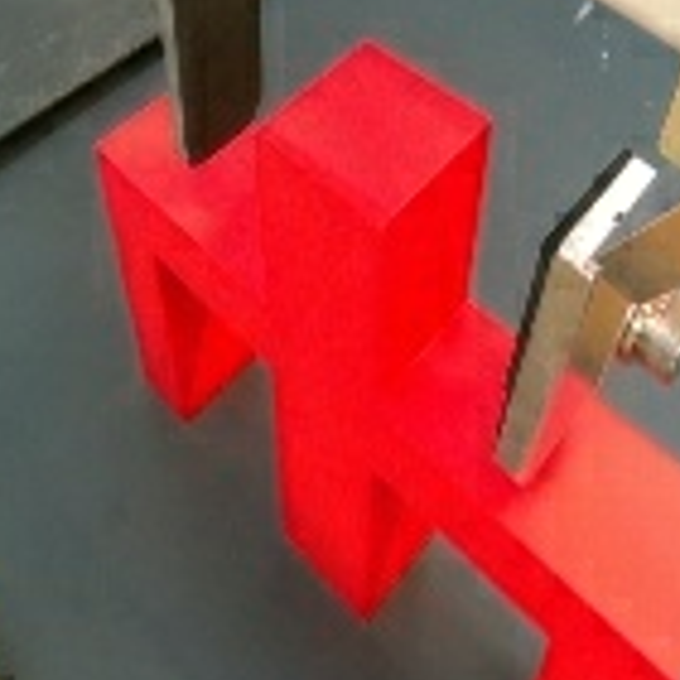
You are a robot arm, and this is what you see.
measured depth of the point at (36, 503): 21 cm
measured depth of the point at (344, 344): 15 cm
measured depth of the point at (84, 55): 31 cm
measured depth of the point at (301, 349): 16 cm
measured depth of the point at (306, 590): 20 cm
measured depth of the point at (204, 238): 17 cm
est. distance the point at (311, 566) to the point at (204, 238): 7 cm
